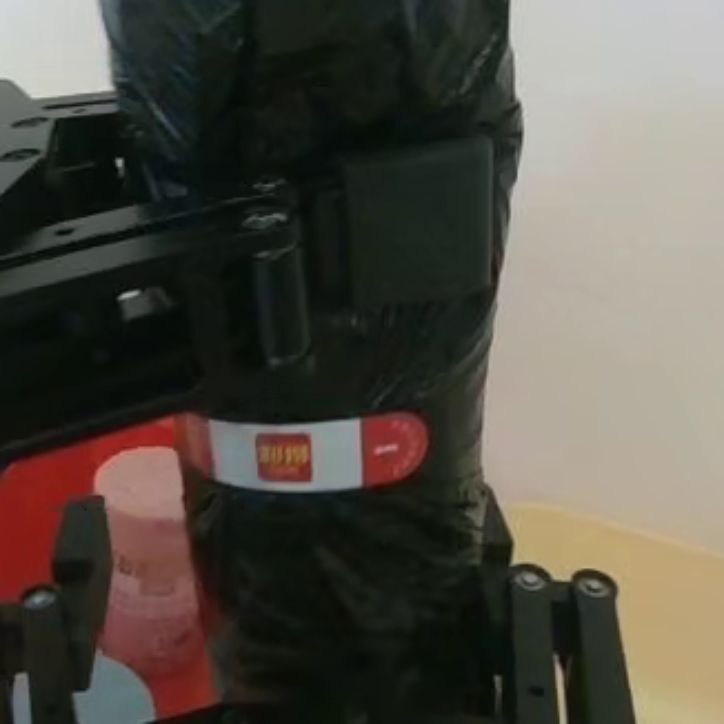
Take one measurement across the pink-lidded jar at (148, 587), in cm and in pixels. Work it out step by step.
Real span ≈ 9.1 cm
Edge pixels: (143, 449), (152, 673)
Span in pixels = √((152 - 143)² + (673 - 449)²) = 224 px
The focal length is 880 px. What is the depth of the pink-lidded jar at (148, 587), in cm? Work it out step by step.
Depth = focal length × real span / span in pixels = 880 × 9.1 / 224 = 35.8 cm
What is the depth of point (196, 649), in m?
0.365
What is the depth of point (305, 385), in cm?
10.9
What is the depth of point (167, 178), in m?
0.121
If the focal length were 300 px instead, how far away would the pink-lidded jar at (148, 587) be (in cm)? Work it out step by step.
Depth = focal length × real span / span in pixels = 300 × 9.1 / 224 = 12.2 cm
